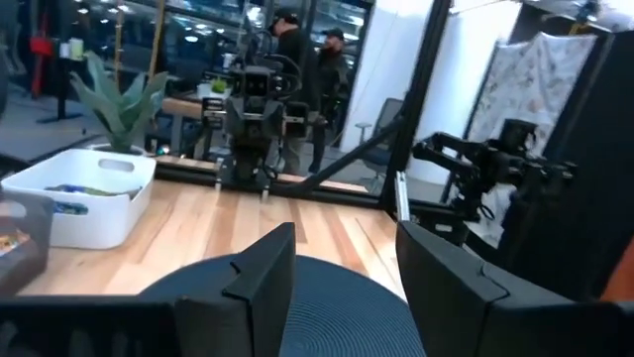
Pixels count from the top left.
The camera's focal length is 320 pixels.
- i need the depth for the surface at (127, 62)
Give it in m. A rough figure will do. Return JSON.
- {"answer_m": 3.52}
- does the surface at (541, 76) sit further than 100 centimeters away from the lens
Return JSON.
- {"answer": true}
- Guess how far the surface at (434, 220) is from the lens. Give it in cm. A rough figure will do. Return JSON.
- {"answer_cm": 85}
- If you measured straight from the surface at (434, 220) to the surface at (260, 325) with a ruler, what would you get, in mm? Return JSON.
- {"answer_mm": 847}
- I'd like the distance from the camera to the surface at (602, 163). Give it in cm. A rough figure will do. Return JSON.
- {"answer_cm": 181}
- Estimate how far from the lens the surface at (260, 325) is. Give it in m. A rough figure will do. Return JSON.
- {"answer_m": 0.06}
